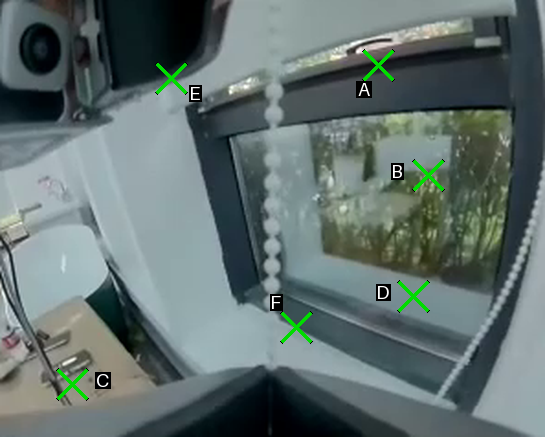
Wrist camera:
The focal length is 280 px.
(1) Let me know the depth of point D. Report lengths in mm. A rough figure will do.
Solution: About 673 millimeters from the camera.
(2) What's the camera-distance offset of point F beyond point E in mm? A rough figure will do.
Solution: Approximately 654 millimeters.
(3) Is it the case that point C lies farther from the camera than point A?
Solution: Yes.
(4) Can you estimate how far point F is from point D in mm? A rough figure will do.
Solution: Best guess: 339 millimeters.
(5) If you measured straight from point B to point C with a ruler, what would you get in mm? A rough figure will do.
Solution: It's about 987 millimeters.
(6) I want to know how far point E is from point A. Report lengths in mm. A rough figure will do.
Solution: Roughly 386 millimeters in a straight line.
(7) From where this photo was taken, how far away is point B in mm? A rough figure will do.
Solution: About 552 millimeters.
